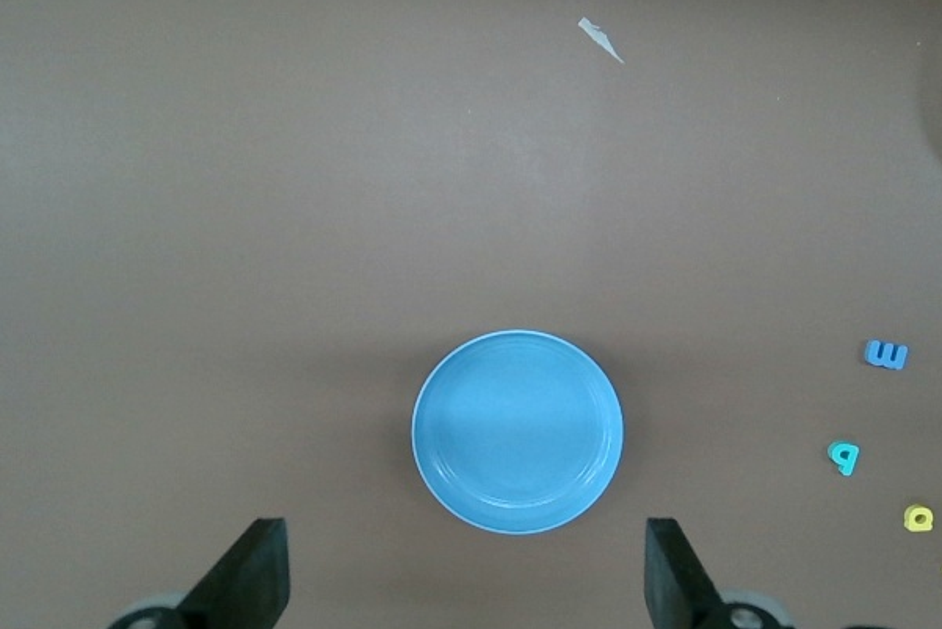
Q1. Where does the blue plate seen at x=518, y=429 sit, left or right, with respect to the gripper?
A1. Right.

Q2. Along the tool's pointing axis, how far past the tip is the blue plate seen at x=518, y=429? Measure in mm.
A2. I'd say 415 mm.

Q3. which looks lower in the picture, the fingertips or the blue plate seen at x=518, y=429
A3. In the picture, the fingertips appear lower than the blue plate seen at x=518, y=429.

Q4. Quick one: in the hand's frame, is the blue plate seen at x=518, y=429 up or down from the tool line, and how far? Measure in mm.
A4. Shift 97 mm down.

